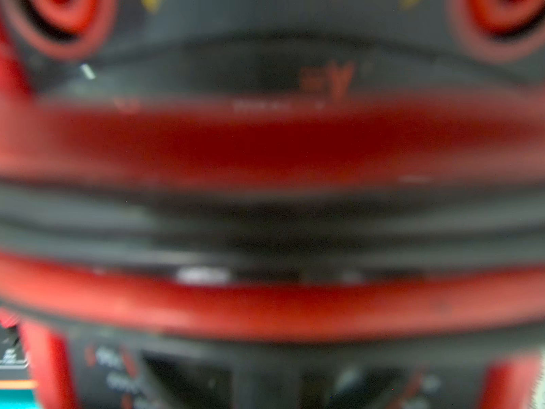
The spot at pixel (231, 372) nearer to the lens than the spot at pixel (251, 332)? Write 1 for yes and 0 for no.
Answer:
1
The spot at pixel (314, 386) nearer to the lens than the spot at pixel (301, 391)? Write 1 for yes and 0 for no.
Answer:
0
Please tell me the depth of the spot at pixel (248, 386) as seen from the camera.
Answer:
4.5 in
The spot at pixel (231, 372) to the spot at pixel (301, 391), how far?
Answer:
0.8 in
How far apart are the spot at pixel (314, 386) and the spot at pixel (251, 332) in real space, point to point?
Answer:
1.7 in
